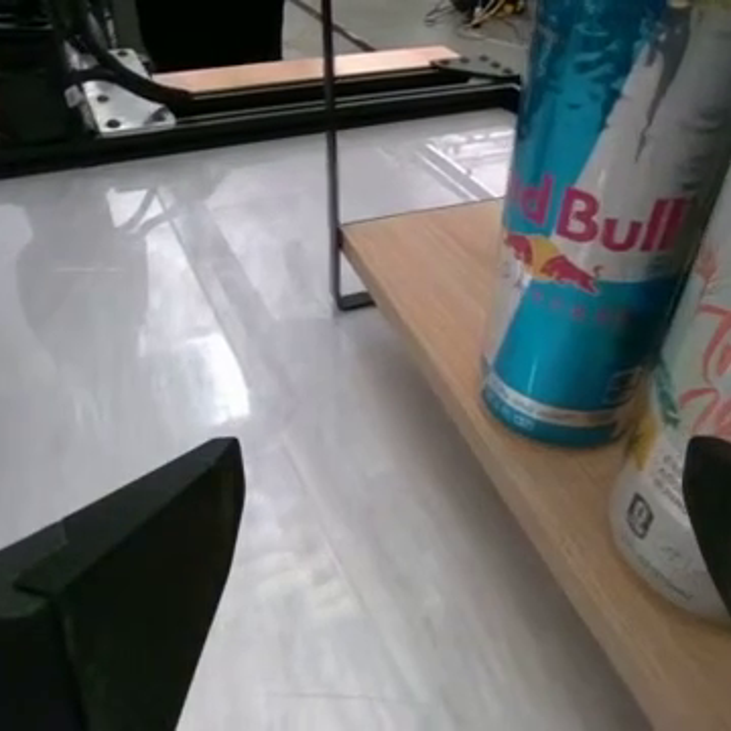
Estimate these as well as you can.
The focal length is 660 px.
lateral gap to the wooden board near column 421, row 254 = 3 millimeters to the left
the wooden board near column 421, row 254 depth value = 291 millimeters
